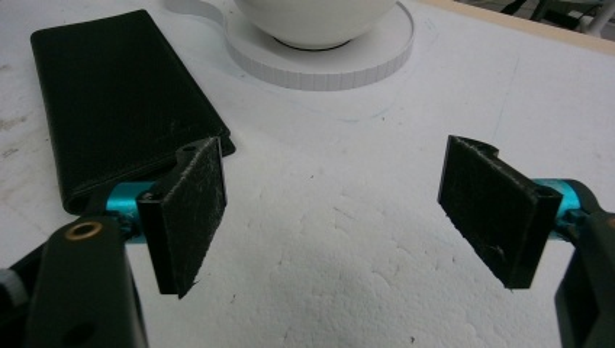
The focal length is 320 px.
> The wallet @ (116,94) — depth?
20.5 centimetres
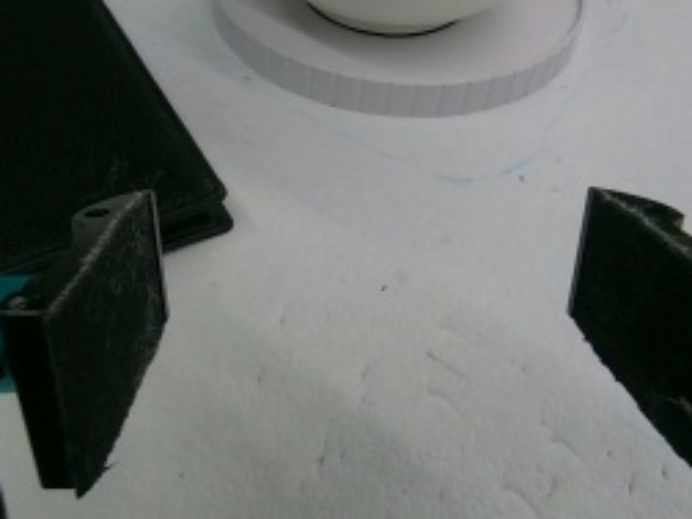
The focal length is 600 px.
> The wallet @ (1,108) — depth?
19.2 centimetres
